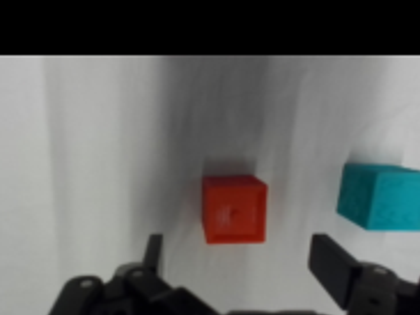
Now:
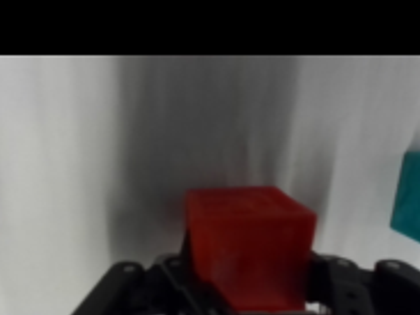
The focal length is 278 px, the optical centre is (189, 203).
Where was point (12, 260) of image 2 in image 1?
[96, 220]
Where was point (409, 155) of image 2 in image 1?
[347, 165]
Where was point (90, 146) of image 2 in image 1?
[150, 152]
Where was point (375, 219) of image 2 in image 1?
[325, 206]
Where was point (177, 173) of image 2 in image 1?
[200, 171]
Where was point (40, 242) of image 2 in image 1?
[114, 209]
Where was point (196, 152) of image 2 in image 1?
[212, 159]
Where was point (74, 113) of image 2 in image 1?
[143, 133]
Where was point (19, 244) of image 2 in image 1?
[102, 210]
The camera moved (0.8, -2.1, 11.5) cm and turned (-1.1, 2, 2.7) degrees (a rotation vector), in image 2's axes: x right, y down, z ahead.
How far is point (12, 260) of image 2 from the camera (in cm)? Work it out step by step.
Same point in image 1: (96, 220)
Lens distortion: small
Corrected for the turn = (96, 220) rotated by (1.1, -2, -2.7) degrees = (86, 219)
Shift in x = 86 - 12 = 74 px
Pixels from centre = 86 - 189 = -103 px
Depth = (focal length × move right - pixels from centre × move ahead) / shift = (278 × 0.8 - (-103) × 11.5) / 74 = (222.4 - (-1184.5)) / 74 = 1406.9 / 74 = 19.0 cm
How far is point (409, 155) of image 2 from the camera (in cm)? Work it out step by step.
Same point in image 1: (347, 165)
Lens distortion: small
Corrected for the turn = (347, 165) rotated by (1.1, -2, -2.7) degrees = (333, 153)
Shift in x = 333 - 409 = -76 px
Pixels from centre = 333 - 189 = 144 px
Depth = (focal length × move right - pixels from centre × move ahead) / shift = (278 × 0.8 - 144 × 11.5) / (-76) = (222.4 - 1656) / (-76) = -1433.6 / (-76) = 18.9 cm
